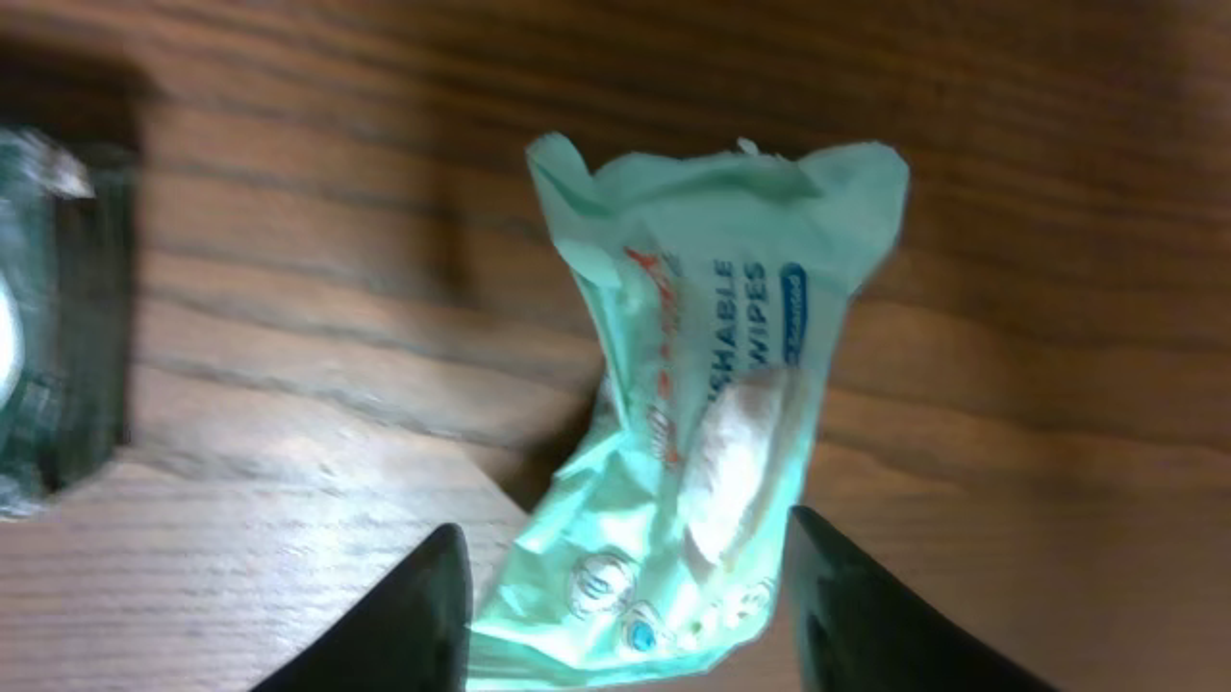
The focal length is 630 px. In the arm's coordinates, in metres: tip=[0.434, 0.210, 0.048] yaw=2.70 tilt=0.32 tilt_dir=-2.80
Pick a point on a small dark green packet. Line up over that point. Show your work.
Small dark green packet: at (66, 185)
Spot straight below the gripper: (595, 539)
Error right in the picture ~ -0.078 m
Error up in the picture ~ 0.057 m
Picture right, in the arm's axes = (cos(yaw), sin(yaw)) = (cos(2.70), sin(2.70)) = (-0.904, 0.427)
Picture up, in the arm's axes = (-sin(yaw), cos(yaw)) = (-0.427, -0.904)
Move = error right * picture right + error up * picture up = -0.078 * (-0.904, 0.427) + 0.057 * (-0.427, -0.904) = (0.046, -0.085) m
New position = tip + move = (0.434, 0.210) + (0.046, -0.085) = (0.480, 0.125) m
Length of the move = sqrt(0.046**2 + (-0.085)**2) = 0.097 m
Lined up already (within 0.02 m)? 0.097 >= 0.02, so no
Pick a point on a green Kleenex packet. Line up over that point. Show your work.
Green Kleenex packet: at (724, 247)
Spot straight below the gripper: (595, 539)
Error right in the picture ~ 0.022 m
Error up in the picture ~ 0.048 m
Picture right, in the arm's axes = (cos(yaw), sin(yaw)) = (cos(2.70), sin(2.70)) = (-0.904, 0.427)
Picture up, in the arm's axes = (-sin(yaw), cos(yaw)) = (-0.427, -0.904)
Move = error right * picture right + error up * picture up = 0.022 * (-0.904, 0.427) + 0.048 * (-0.427, -0.904) = (-0.040, -0.034) m
New position = tip + move = (0.434, 0.210) + (-0.040, -0.034) = (0.394, 0.176) m
Length of the move = sqrt((-0.040)**2 + (-0.034)**2) = 0.052 m
Lined up already (within 0.02 m)? 0.052 >= 0.02, so no
